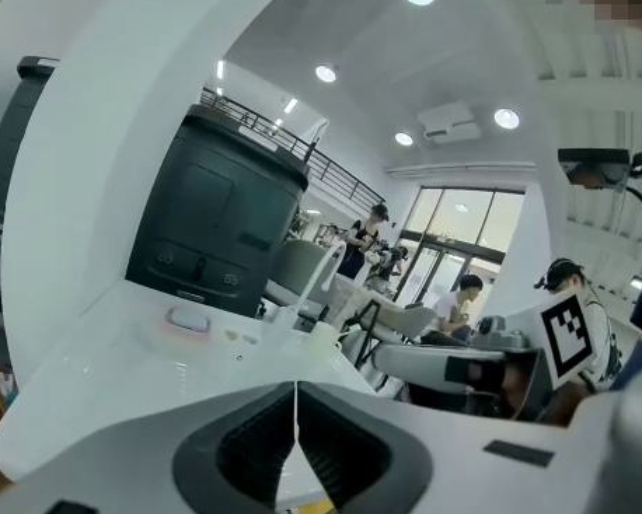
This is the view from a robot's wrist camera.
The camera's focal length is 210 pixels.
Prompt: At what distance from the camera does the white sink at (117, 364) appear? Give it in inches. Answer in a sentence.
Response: From the lens, the white sink at (117, 364) is about 8.7 inches away.

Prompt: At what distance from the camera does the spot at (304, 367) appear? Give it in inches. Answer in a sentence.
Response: From the lens, the spot at (304, 367) is about 21.0 inches away.

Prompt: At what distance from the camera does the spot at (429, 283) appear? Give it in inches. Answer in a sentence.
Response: From the lens, the spot at (429, 283) is about 198.7 inches away.

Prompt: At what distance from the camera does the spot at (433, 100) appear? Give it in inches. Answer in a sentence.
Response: From the lens, the spot at (433, 100) is about 138.6 inches away.

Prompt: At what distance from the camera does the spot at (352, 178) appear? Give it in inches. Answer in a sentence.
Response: From the lens, the spot at (352, 178) is about 228.4 inches away.

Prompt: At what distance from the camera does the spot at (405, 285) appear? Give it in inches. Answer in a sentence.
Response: From the lens, the spot at (405, 285) is about 220.4 inches away.

